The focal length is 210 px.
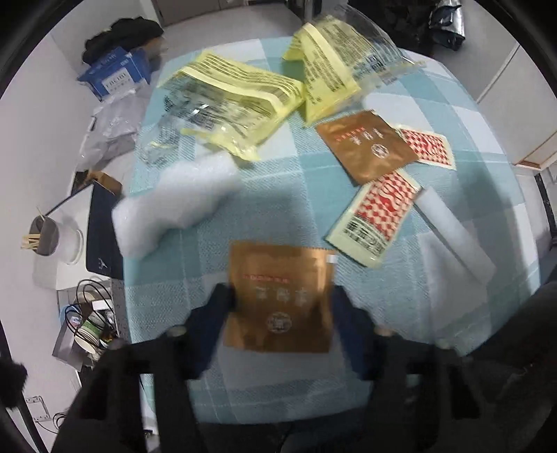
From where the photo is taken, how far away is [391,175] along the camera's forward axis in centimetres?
12.5

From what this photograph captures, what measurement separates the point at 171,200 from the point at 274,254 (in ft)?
0.21

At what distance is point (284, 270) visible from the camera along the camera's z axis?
11.0 cm

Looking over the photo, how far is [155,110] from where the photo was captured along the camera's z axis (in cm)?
14.8

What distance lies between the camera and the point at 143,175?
0.429 ft

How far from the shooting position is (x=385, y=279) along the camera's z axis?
11.4 cm

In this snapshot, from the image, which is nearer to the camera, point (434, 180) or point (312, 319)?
point (312, 319)

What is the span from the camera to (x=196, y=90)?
129mm

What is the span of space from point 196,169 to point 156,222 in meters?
0.04

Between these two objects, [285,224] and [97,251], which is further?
[97,251]

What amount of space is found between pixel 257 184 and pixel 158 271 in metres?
0.08

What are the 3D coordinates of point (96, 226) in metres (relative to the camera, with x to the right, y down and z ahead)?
(-0.426, -0.026, 0.367)

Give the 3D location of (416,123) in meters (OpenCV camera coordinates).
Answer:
(0.123, -0.101, 0.141)

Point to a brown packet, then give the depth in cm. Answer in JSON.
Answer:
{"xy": [279, 279], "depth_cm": 10.9}

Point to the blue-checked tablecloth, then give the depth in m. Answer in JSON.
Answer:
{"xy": [279, 195], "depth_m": 0.126}

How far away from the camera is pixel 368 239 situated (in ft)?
0.38

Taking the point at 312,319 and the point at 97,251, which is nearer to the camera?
the point at 312,319

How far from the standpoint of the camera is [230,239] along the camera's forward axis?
0.12 meters

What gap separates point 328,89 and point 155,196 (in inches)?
4.89
